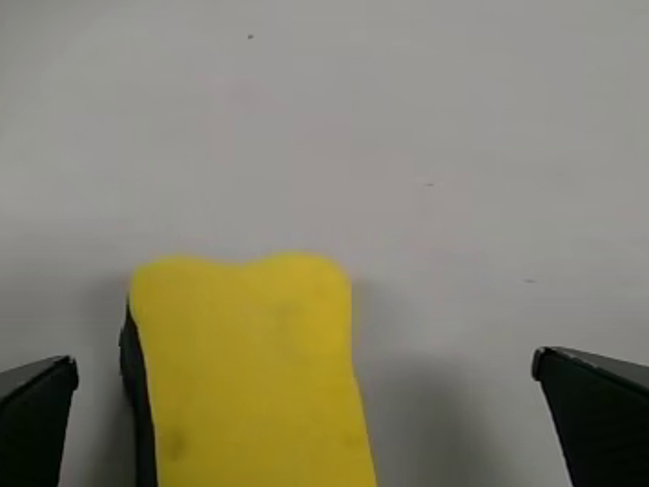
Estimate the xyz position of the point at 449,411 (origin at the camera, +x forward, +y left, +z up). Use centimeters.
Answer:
(11.7, -2.0, -2.7)

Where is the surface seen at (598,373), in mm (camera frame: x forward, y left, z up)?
(92, -34, -16)

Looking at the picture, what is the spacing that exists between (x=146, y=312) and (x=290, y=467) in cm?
3.1

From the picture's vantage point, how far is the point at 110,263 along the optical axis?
124mm

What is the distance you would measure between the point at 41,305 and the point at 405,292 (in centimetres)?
6.4

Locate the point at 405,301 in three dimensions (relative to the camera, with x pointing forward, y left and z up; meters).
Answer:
(0.130, -0.014, -0.011)

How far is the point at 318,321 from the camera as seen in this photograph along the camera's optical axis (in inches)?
4.33

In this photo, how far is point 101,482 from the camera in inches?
4.11

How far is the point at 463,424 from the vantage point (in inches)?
4.57

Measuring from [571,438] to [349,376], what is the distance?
0.031m

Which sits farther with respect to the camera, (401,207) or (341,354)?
(401,207)

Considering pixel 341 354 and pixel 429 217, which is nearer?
pixel 341 354

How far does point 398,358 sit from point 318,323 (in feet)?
0.065

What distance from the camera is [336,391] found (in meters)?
0.103

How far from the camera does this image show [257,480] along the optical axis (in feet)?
0.299

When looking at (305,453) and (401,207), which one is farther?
(401,207)

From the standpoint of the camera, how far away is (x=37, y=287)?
0.117 metres

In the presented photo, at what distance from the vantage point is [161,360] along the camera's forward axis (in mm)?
99

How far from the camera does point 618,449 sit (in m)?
0.084

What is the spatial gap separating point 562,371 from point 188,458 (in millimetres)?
52
